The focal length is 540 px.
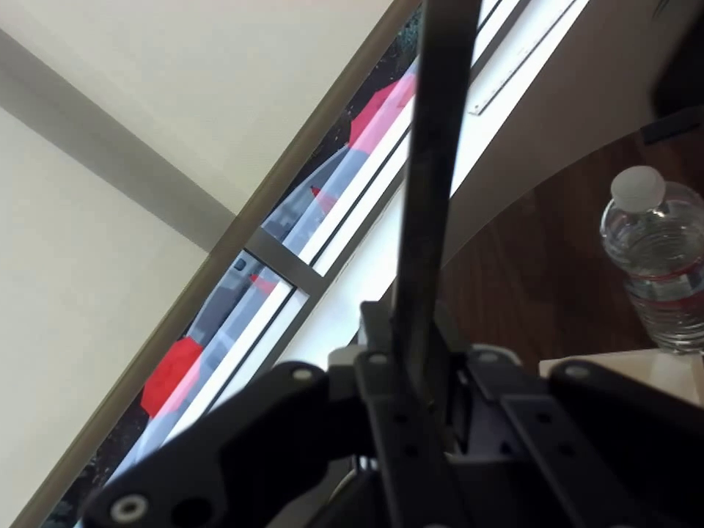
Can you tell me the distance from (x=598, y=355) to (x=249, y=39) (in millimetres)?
587

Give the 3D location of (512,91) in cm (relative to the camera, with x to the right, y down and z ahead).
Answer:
(28.3, -30.6, 98.2)

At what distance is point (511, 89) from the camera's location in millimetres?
988

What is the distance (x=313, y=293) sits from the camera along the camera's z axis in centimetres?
102.7

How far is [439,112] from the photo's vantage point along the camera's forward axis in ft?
0.353

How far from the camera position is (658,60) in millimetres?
1176

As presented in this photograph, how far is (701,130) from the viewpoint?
21.89 inches

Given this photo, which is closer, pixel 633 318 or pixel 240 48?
pixel 633 318

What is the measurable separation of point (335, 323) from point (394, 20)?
526mm

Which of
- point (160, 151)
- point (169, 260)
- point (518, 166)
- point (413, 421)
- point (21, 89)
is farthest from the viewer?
point (518, 166)

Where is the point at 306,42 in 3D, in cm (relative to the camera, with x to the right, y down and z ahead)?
(-6.9, -32.8, 79.4)

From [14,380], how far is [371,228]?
26.15 inches

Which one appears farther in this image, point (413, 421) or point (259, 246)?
point (259, 246)

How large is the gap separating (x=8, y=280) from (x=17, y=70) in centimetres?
26.5

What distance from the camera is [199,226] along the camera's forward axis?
0.791 m

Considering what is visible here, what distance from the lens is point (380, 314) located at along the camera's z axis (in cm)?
15.6

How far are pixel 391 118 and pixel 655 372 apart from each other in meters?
0.800

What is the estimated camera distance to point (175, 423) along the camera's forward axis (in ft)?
3.672

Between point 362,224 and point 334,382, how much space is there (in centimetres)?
93.5

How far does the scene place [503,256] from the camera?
2.020 ft

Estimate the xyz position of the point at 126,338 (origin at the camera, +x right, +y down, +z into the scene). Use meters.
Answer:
(-0.347, 0.114, 0.801)

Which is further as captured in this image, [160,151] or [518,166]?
[518,166]

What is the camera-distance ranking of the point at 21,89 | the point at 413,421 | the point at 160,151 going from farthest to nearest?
the point at 160,151
the point at 21,89
the point at 413,421
